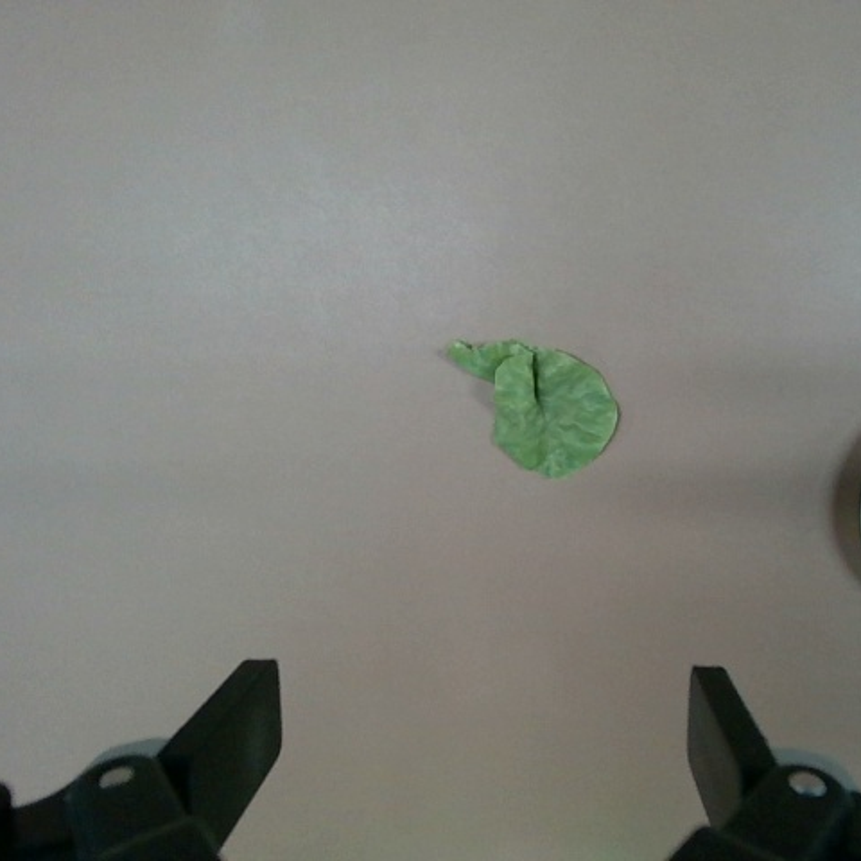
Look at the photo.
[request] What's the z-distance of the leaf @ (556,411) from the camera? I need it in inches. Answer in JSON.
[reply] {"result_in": 22.4}
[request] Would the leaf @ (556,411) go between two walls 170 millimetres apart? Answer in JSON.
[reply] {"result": true}
